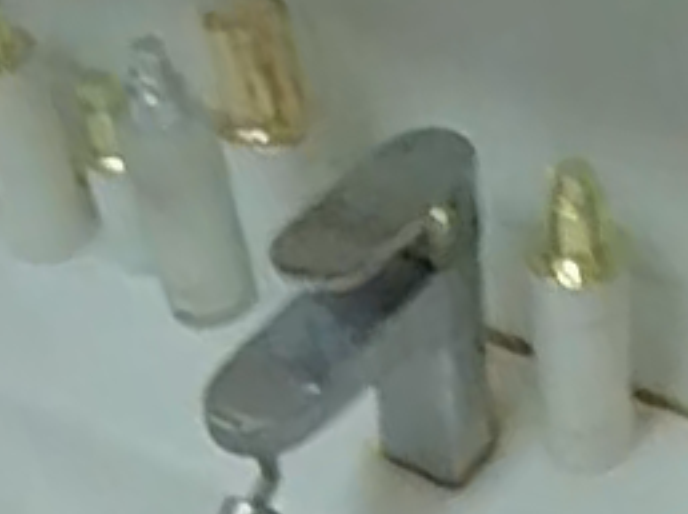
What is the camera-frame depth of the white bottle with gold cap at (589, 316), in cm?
67.1
